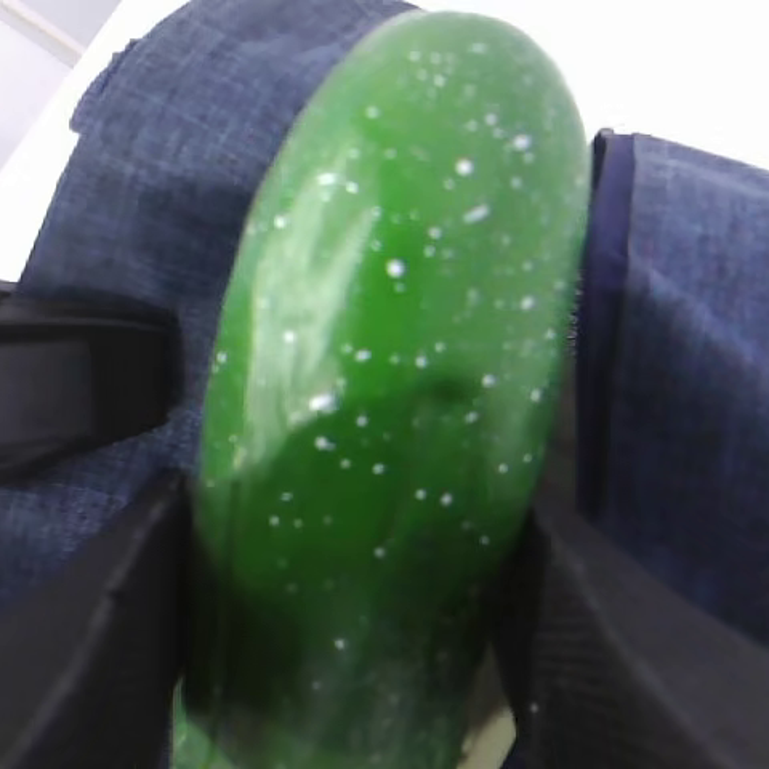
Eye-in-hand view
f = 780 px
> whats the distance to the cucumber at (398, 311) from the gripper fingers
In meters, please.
0.050
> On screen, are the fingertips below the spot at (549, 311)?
yes
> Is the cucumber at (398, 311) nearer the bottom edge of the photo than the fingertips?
no
